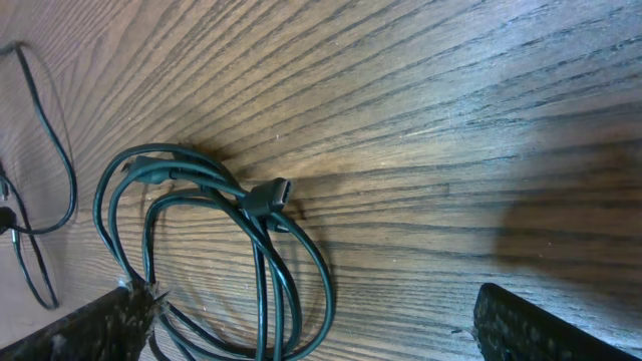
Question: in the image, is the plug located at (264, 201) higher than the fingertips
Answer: yes

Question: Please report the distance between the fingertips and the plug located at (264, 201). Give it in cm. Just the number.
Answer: 5.7

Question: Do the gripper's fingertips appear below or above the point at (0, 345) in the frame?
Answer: above

